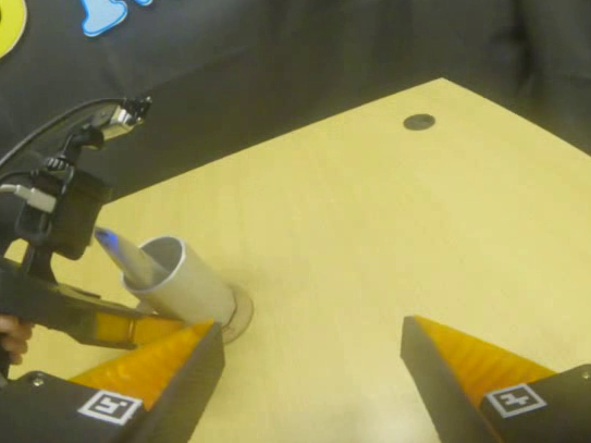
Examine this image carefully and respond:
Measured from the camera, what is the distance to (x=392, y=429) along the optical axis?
226 millimetres

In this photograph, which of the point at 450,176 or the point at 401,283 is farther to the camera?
the point at 450,176

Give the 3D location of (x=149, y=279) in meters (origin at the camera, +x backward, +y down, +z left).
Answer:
(-0.311, 0.066, 0.138)

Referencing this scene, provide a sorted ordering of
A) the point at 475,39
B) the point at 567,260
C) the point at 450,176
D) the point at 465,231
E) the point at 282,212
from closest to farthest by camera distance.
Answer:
the point at 567,260, the point at 465,231, the point at 450,176, the point at 282,212, the point at 475,39

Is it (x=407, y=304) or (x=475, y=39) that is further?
(x=475, y=39)

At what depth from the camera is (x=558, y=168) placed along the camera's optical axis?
13.80 inches

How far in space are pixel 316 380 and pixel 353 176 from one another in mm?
321

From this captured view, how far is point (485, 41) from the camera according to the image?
63.0 cm

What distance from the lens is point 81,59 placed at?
1.866 ft

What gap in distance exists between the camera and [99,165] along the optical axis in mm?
733

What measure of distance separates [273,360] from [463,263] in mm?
211

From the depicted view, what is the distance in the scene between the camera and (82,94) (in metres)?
0.619

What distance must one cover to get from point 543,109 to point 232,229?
0.732m

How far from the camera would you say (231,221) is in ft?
1.656

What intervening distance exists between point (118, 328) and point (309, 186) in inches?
13.64

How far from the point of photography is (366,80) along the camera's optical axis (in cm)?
69.5

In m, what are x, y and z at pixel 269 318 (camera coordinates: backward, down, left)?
(-0.354, 0.115, 0.027)

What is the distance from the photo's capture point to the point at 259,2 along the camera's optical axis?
55.6cm

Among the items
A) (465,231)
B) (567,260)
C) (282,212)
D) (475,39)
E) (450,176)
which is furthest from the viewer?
(475,39)

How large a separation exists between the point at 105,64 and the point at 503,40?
2.945 ft

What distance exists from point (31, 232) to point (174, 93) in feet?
1.780

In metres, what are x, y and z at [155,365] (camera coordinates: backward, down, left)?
(-0.116, 0.064, 0.053)

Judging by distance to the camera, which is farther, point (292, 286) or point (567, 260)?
point (292, 286)
